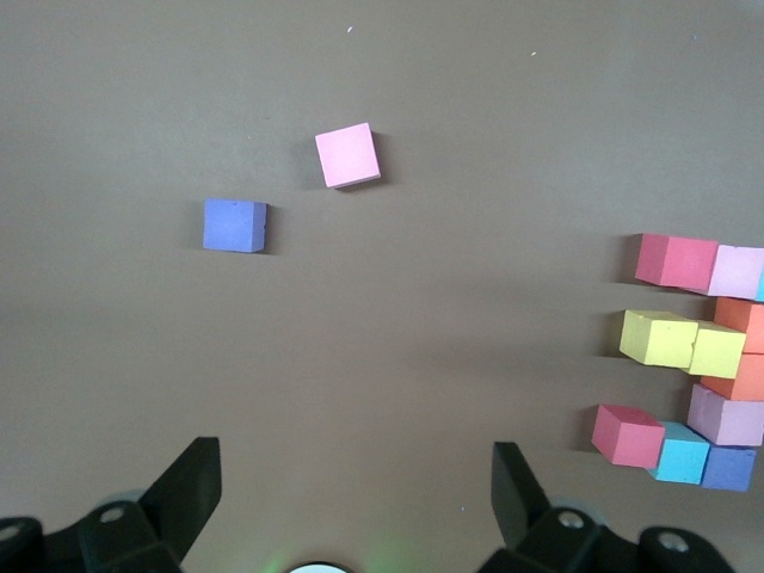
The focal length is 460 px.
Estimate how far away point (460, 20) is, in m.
0.559
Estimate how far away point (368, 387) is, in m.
0.642
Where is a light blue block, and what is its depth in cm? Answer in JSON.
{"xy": [685, 450], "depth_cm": 59.5}
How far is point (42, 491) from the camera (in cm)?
67.0
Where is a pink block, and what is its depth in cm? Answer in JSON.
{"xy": [346, 149], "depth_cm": 52.9}
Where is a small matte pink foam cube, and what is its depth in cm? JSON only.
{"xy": [627, 436], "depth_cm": 59.2}
